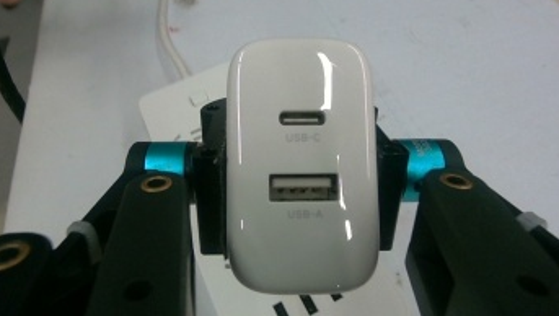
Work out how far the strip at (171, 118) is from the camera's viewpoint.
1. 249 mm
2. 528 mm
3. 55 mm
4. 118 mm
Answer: 1
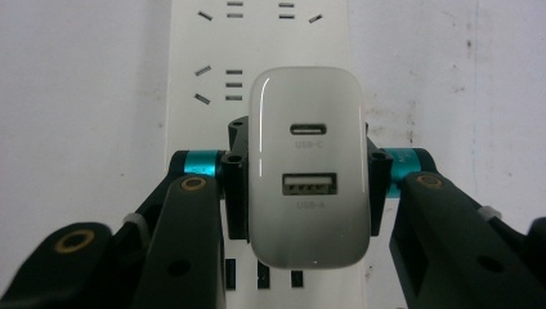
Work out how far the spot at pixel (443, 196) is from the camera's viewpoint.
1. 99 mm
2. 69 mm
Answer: 2
